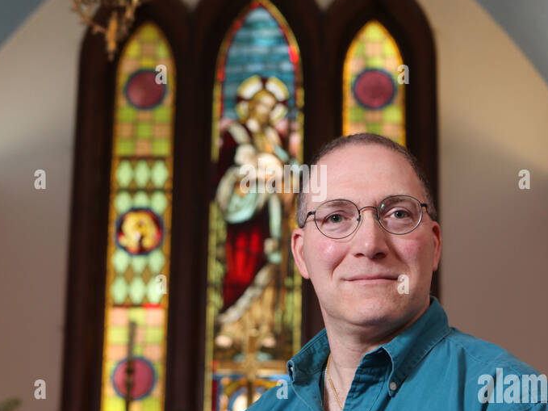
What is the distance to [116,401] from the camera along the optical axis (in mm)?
6289

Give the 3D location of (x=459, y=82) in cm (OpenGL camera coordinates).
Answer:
(105, 69, -654)

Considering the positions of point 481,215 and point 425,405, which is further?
point 481,215

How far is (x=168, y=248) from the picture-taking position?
6.47 meters

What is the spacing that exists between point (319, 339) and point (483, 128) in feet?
16.3

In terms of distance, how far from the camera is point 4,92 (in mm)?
6672

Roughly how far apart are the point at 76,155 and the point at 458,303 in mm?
2260

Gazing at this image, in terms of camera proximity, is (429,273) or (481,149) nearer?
(429,273)

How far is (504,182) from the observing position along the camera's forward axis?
635 cm

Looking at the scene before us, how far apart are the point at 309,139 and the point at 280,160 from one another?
243 mm

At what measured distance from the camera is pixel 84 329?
20.5ft

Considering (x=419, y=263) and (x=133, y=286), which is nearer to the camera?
(x=419, y=263)

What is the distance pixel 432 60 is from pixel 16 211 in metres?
2.48

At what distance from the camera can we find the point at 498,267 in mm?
6237

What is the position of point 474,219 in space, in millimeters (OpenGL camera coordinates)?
(1089, -75, -6304)

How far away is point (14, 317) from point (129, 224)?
32.1 inches

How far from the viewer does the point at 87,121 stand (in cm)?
655

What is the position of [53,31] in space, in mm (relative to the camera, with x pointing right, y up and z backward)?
(-1281, 1014, -6772)

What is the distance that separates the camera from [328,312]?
1.52m

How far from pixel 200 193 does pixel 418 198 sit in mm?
5026

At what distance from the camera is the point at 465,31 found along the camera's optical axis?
6608 mm
